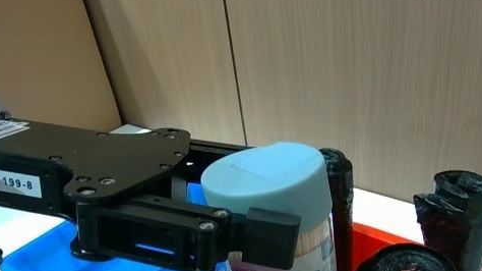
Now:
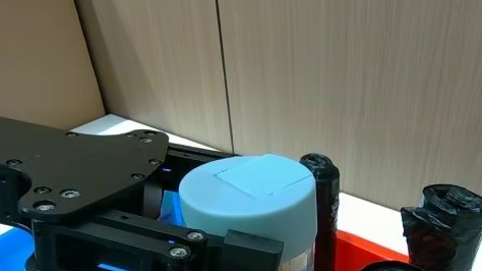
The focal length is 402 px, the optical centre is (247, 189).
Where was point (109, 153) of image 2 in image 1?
[138, 149]
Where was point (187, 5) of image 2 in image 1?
[197, 13]
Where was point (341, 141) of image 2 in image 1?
[353, 137]
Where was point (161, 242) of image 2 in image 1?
[190, 219]
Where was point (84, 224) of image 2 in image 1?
[122, 206]
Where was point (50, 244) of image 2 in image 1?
[92, 224]
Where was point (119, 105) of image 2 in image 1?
[135, 114]
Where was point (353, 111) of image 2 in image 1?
[363, 107]
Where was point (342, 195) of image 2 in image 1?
[356, 190]
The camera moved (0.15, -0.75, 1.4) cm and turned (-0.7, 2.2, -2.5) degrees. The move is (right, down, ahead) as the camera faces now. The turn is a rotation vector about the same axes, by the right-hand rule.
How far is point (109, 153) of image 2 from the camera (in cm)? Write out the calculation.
Match in image 1: (138, 149)
Lens distortion: small
Corrected for the turn = (138, 149) rotated by (0.7, -2.2, 2.5) degrees = (123, 138)
Shift in y = 138 - 153 = -15 px
Pixels from centre = 138 - 189 = -51 px
Depth = (focal length * move down - pixels from centre * move ahead) / shift = (402 * (-0.75) - (-51) * 1.4) / (-15) = (-301.5 - (-71.4)) / (-15) = -230.1 / (-15) = 15.3 cm
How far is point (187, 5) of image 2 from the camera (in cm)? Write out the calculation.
Match in image 1: (197, 13)
Lens distortion: small
Corrected for the turn = (197, 13) rotated by (0.7, -2.2, 2.5) degrees = (189, 4)
Shift in x = 189 - 187 = 2 px, too small to triangulate
Estimated depth ~ 62.5 cm
